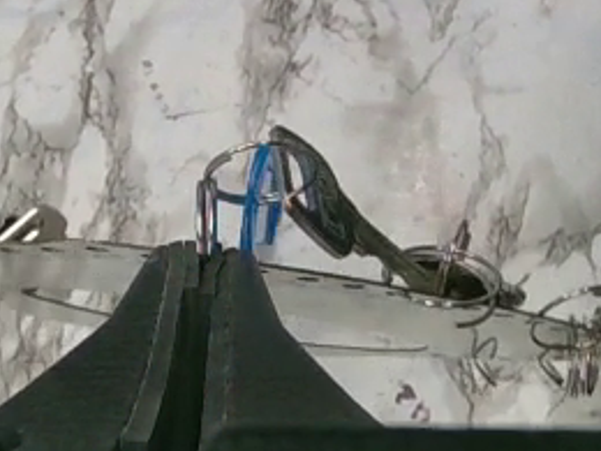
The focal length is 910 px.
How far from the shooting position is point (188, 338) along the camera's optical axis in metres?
0.105

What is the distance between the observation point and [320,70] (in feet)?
1.611

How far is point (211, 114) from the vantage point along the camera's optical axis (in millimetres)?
497

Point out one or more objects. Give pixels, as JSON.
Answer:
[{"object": "blue-headed key", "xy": [257, 204]}, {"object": "keyring", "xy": [444, 278]}, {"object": "dark-headed key", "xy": [331, 209]}]

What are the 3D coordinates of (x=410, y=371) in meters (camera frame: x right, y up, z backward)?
(0.051, -0.068, -0.436)

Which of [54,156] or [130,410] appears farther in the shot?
[54,156]

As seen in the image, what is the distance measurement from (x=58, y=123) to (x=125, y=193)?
0.212 ft

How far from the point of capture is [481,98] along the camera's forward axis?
46.7cm

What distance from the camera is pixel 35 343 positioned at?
48.2cm

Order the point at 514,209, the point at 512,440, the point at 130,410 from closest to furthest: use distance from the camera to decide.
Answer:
the point at 512,440 < the point at 130,410 < the point at 514,209

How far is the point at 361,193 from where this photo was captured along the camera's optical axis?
466mm

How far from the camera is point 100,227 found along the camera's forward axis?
49.3 cm

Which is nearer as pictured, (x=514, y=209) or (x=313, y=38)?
(x=514, y=209)

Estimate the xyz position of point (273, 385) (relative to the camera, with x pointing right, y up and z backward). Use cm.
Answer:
(-0.3, -1.5, -8.9)

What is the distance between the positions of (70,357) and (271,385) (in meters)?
0.023

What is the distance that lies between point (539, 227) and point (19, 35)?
0.326 metres

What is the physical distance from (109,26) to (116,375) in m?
0.468

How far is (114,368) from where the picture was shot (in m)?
0.093
